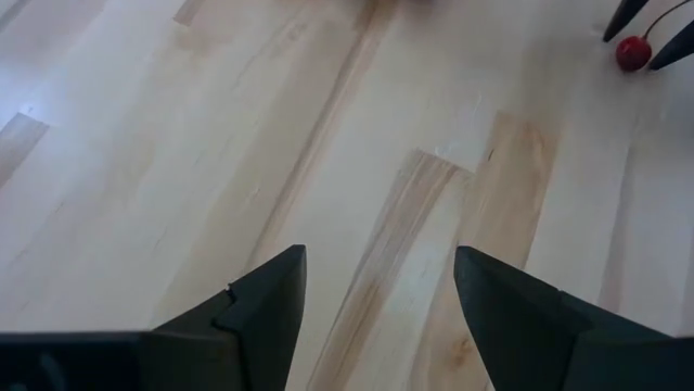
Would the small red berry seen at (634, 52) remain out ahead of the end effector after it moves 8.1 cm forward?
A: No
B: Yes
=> B: Yes
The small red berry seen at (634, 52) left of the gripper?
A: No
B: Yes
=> A: No
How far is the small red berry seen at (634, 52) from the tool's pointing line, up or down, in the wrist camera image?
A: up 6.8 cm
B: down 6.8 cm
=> A: up 6.8 cm
